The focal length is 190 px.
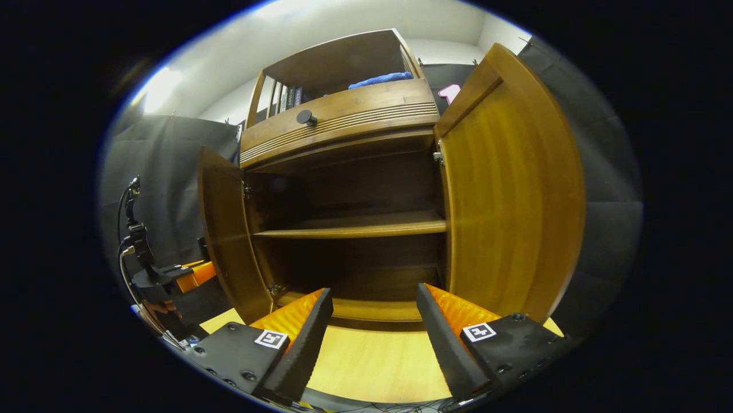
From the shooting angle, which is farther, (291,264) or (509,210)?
(291,264)

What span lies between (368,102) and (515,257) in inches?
14.22

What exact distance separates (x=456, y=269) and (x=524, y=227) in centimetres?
18.8

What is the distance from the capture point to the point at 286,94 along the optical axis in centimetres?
54.6

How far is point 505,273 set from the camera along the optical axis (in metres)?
0.106

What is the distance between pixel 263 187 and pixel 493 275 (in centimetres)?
57.1

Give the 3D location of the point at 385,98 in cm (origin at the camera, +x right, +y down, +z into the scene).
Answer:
(3.4, -24.8, 29.2)

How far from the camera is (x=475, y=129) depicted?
13.0cm

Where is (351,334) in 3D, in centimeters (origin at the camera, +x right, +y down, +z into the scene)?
(-4.4, 37.1, 38.1)

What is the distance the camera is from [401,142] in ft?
1.161

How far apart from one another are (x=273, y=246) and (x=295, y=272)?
0.145 m

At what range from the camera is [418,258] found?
0.615m

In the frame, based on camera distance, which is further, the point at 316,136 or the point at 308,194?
the point at 308,194

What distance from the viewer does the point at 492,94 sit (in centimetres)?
8.1

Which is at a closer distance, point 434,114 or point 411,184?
point 434,114

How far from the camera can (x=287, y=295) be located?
0.482 m

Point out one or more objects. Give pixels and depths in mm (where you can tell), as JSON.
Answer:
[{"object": "floor board", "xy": [366, 367]}, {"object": "shoe cabinet", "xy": [343, 123], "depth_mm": 319}, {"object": "blue cloth", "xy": [380, 80], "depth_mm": 313}]

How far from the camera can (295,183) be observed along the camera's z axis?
2.073 ft
